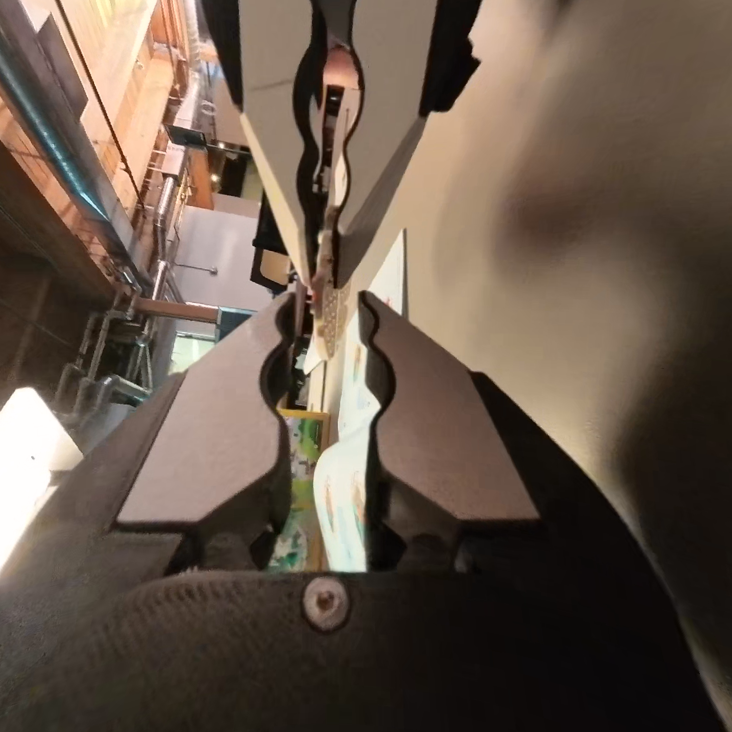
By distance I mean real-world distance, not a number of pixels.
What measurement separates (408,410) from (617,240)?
0.07 metres

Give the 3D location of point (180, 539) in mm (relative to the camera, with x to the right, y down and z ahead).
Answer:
(-29, 27, 61)

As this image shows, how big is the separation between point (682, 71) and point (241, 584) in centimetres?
13.7

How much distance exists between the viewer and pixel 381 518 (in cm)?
8.1

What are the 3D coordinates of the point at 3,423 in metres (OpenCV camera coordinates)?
(-0.456, 0.071, 0.458)

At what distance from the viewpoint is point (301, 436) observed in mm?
449

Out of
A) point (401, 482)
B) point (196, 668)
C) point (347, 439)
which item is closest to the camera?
point (196, 668)

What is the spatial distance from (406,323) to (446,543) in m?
0.06

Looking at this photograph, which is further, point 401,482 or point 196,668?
point 401,482

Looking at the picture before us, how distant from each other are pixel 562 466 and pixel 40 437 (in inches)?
29.47

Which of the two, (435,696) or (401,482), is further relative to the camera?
(401,482)

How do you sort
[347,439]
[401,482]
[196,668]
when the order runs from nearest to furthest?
[196,668] < [401,482] < [347,439]

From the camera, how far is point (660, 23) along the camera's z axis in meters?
0.10

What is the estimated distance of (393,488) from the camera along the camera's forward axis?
0.238 ft

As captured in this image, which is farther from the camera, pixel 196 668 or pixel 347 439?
pixel 347 439

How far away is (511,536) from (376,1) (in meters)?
0.15

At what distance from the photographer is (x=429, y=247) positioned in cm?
22.8

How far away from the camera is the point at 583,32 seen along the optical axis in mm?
124

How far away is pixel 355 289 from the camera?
0.42 meters

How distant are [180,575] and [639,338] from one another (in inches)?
4.10

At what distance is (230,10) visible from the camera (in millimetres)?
115

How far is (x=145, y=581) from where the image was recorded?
0.182 ft

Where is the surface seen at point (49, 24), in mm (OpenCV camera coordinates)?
(-2181, -2351, 2334)
